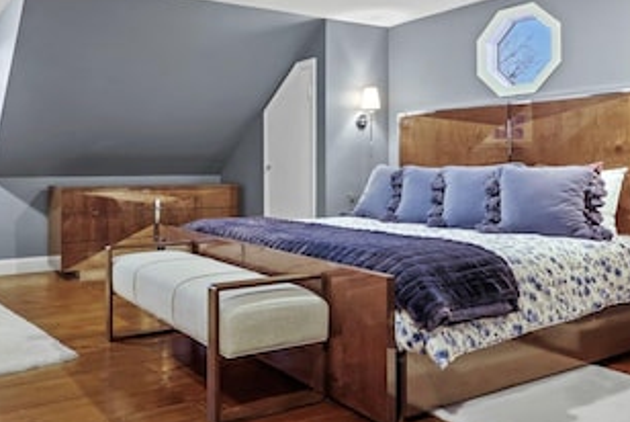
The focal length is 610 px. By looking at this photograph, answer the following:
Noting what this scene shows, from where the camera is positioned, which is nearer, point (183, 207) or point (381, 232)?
point (381, 232)

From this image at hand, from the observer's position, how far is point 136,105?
5.10 m

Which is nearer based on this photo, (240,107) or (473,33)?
(473,33)

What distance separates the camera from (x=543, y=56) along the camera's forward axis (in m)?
4.35

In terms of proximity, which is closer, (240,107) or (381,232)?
(381,232)

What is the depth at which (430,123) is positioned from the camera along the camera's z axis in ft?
16.5

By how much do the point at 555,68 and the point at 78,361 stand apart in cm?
349

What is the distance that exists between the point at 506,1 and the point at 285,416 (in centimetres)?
345

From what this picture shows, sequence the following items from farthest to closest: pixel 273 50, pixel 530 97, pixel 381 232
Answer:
pixel 273 50 → pixel 530 97 → pixel 381 232

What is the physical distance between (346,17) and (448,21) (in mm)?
802

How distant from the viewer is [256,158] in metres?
6.00

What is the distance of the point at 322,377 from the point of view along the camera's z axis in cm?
263

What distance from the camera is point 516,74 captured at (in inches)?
178

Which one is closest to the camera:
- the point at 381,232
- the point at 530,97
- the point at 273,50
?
the point at 381,232

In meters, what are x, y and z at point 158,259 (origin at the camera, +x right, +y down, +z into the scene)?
(-0.83, 0.25, 3.11)

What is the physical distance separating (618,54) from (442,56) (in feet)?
4.43

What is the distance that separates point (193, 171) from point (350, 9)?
2399 millimetres

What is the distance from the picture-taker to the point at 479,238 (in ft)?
10.8

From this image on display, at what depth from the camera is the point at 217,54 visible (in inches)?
197

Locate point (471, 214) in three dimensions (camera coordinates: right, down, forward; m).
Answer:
(0.88, 0.00, 3.75)

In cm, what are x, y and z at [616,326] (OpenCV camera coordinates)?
(144, 55, 329)

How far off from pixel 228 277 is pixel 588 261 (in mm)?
1666

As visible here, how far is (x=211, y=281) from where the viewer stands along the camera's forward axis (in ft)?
8.56
